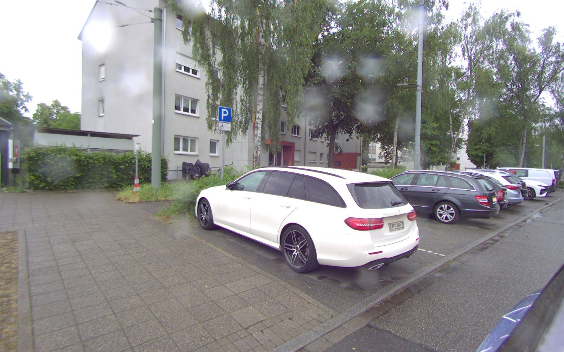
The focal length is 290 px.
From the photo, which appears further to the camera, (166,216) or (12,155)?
(12,155)

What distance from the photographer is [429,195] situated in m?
8.67

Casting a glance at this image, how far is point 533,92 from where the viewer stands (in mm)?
28501

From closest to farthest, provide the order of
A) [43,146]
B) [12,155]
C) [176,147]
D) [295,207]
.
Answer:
[295,207] < [12,155] < [43,146] < [176,147]

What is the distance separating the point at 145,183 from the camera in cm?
1066

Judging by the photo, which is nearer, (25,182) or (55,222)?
(55,222)

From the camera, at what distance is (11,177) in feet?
40.4

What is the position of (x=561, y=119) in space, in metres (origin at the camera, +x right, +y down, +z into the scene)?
(28.24, -5.10, 29.06)

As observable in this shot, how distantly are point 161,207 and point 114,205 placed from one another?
141cm

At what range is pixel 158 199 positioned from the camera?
379 inches

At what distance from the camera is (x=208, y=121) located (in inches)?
477

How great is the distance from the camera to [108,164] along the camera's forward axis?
12213 mm

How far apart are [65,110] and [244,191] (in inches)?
3176

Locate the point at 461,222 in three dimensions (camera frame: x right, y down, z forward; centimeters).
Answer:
(518, 137, 826)

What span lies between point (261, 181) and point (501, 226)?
7.29 meters

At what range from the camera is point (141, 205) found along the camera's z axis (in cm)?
886

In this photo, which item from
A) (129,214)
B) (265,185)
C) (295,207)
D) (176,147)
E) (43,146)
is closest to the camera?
(295,207)

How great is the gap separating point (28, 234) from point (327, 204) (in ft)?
17.6

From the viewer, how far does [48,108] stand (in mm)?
65279

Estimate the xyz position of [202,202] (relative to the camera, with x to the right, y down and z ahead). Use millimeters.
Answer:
(-1716, 656, 6606)

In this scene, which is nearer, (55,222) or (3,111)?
(55,222)

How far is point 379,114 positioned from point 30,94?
2672 inches

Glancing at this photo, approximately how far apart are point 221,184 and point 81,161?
8107 millimetres
